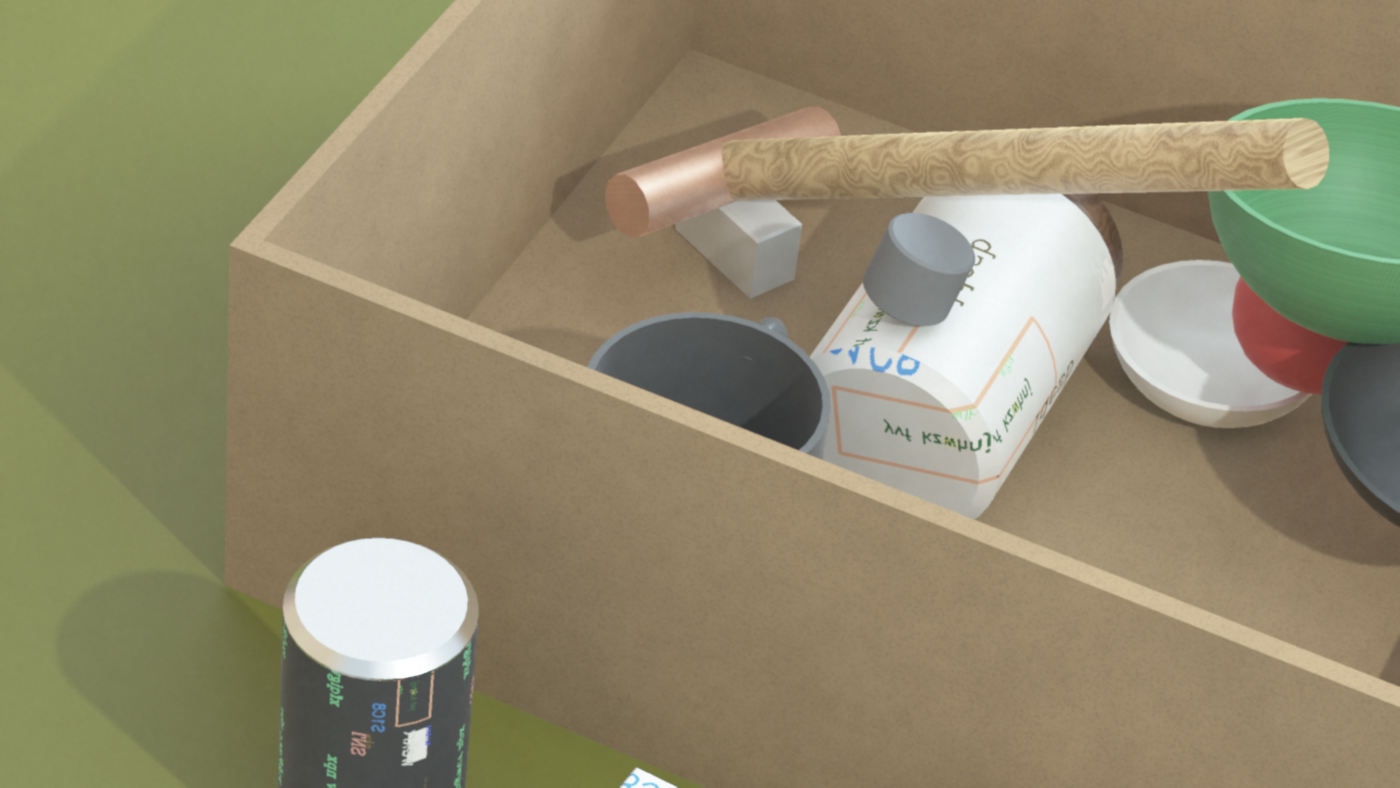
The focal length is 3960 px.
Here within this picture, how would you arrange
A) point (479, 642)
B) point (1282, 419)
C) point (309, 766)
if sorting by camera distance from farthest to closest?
point (1282, 419)
point (479, 642)
point (309, 766)

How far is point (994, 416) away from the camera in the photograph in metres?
1.501

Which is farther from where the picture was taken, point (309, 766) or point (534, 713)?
point (534, 713)

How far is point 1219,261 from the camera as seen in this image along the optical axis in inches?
64.80

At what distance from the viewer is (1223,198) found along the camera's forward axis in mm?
1475

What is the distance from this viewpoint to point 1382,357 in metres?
1.520

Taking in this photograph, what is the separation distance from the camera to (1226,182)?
142.0 cm

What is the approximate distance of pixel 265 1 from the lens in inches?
69.66

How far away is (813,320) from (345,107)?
9.29 inches

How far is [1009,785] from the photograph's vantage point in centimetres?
137.5

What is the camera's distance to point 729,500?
1.352 m

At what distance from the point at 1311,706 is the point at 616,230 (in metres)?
0.479

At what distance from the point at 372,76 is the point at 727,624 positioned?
0.439m

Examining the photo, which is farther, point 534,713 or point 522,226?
point 522,226

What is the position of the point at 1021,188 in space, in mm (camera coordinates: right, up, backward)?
(122, 78, -1499)

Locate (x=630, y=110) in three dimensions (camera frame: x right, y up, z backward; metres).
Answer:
(-0.030, 0.123, -1.720)

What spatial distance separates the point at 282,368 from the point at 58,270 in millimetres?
244
